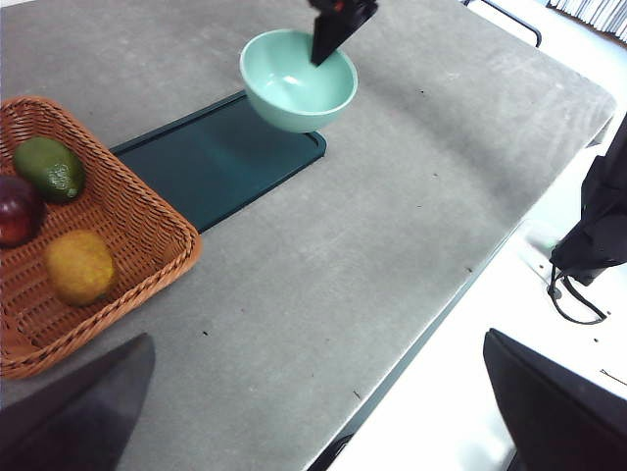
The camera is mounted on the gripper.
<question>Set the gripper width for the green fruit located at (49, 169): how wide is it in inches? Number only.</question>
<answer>2.0</answer>
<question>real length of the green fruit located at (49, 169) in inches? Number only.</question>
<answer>3.0</answer>
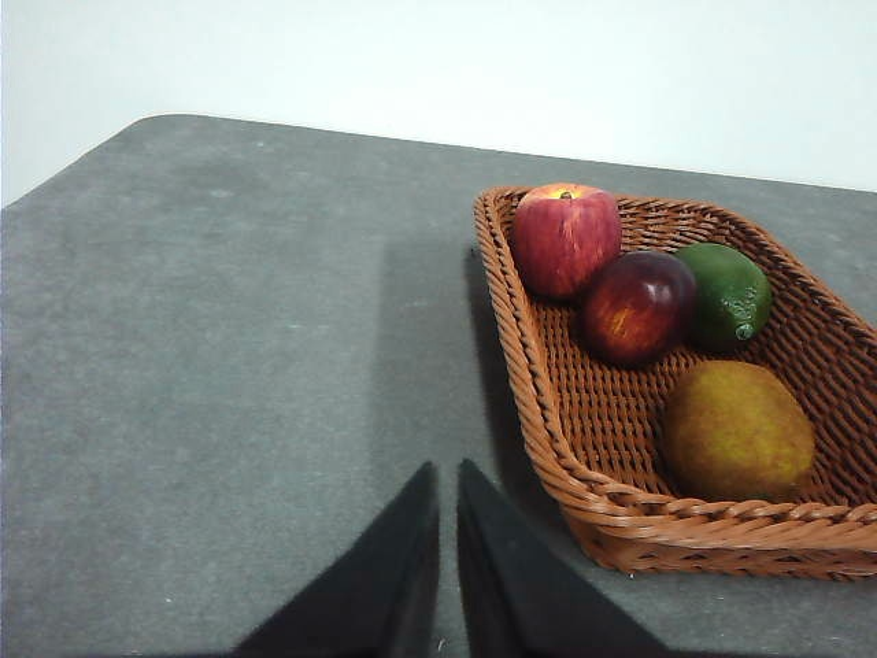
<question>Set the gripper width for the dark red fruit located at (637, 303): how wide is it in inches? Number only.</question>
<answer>2.2</answer>
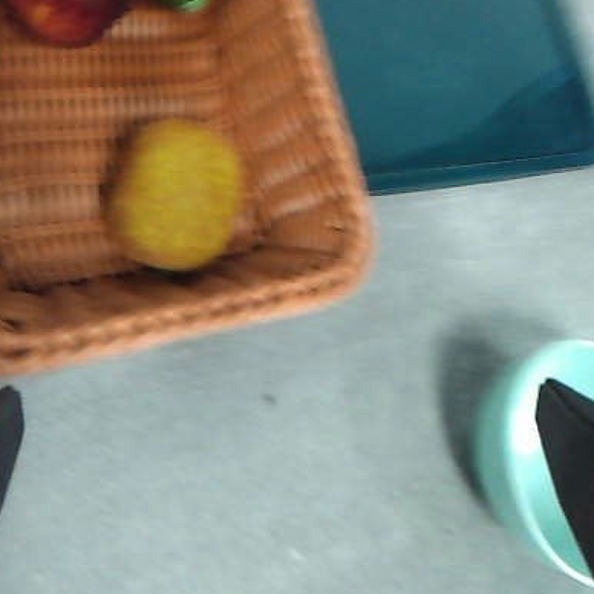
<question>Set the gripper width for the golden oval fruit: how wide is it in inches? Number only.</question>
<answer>2.4</answer>
